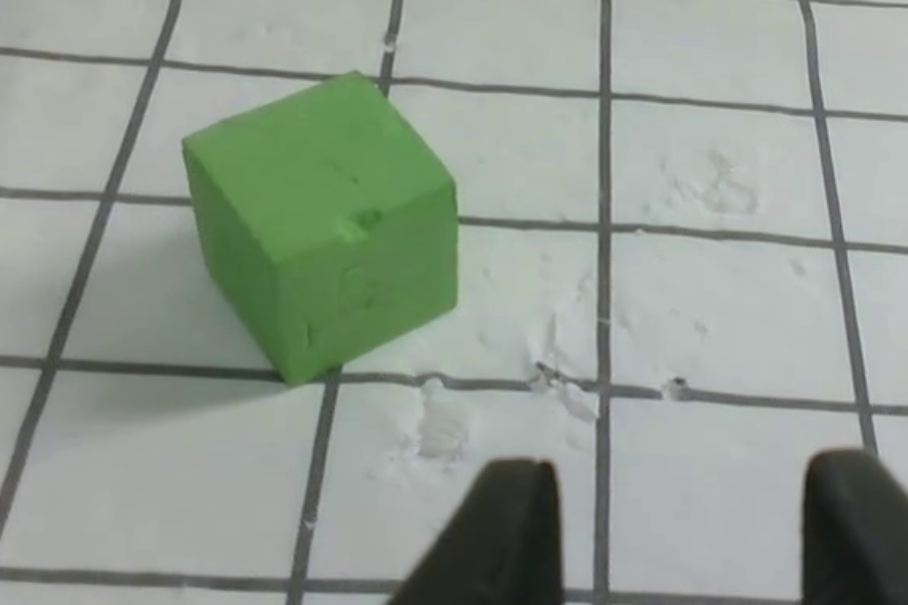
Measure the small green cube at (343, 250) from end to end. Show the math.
Actual size: about 4.6 cm
Edges: (270, 104), (388, 340)
Size in pixels = sqrt((388 - 270)^2 + (340 - 104)^2) = 264 px
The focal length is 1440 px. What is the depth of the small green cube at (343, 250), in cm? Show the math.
Depth = focal length * actual size / size in pixels = 1440 * 4.6 / 264 = 25.1 cm
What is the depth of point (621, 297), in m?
0.274
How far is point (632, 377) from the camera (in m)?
0.261
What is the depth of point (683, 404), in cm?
25.8
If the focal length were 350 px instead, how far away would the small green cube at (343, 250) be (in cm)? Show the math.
Depth = focal length * actual size / size in pixels = 350 * 4.6 / 264 = 6.1 cm
